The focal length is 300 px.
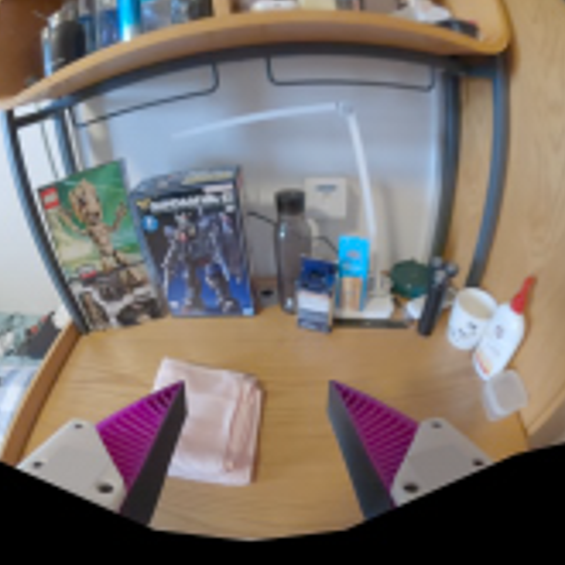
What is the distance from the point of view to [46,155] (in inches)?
21.89

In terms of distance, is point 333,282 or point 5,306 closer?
point 333,282

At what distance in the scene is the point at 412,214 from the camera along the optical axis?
2.240 ft

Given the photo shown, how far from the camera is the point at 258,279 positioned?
2.485 ft

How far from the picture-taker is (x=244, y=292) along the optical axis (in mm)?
606

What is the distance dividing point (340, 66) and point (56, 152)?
71.0 centimetres

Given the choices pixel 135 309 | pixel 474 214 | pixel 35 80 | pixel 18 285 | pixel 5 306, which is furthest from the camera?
pixel 5 306

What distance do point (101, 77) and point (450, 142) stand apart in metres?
0.701

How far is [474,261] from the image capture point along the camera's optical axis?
526mm

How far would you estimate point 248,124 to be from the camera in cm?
56.6

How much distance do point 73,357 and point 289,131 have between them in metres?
0.699

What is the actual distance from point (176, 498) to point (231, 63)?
78.0 centimetres

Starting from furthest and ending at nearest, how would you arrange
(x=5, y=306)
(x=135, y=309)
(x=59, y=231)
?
1. (x=5, y=306)
2. (x=135, y=309)
3. (x=59, y=231)

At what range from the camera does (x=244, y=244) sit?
1.764 ft

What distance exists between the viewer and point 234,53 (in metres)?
0.370

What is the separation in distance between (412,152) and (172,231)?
0.546 metres

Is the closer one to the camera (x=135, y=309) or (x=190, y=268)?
(x=190, y=268)

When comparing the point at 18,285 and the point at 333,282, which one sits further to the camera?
the point at 18,285

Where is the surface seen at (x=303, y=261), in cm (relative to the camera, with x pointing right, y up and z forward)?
(3.9, 3.8, 55.9)

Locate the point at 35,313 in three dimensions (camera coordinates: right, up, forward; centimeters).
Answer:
(-97.8, -13.9, 89.2)

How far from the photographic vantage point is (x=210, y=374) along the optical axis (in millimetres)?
483

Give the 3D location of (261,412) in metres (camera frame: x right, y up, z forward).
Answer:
(-0.029, -0.213, 0.457)

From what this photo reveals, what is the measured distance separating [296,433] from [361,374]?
159mm
